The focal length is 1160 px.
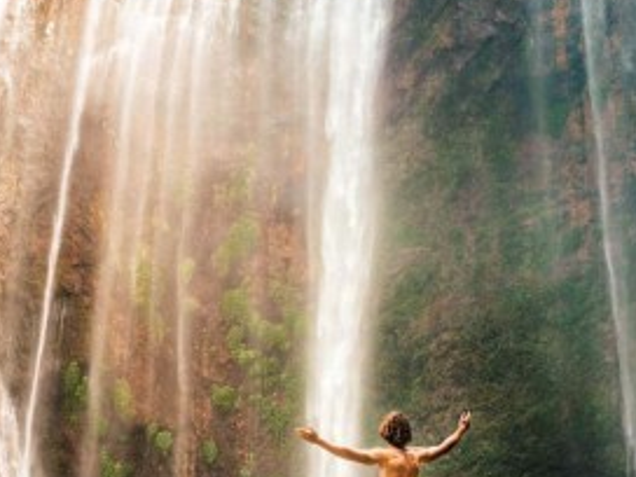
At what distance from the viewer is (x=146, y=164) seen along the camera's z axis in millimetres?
14318

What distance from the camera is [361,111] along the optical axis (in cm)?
1476

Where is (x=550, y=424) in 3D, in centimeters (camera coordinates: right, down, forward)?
(257, 208, 1319)

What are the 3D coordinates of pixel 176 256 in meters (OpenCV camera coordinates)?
(-1.74, 0.22, 14.06)

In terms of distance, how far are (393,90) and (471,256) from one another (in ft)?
7.80

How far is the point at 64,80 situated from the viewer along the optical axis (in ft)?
47.2

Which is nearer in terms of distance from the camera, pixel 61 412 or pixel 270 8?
pixel 61 412

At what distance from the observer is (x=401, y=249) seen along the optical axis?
46.6ft

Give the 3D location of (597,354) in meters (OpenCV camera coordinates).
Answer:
(3.11, 1.31, 13.32)

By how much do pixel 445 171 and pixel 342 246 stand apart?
1.55 m

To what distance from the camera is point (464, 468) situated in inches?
524

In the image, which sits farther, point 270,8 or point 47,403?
point 270,8

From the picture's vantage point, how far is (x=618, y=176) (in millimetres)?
13812

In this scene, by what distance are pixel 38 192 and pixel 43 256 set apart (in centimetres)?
80

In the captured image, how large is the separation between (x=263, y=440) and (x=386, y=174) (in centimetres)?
363

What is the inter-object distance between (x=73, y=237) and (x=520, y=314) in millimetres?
5306

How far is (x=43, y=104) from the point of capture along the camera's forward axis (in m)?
14.1

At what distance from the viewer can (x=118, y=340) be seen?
44.1ft

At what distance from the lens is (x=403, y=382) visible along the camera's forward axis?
13667 millimetres

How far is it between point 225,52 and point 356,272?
3.39 metres
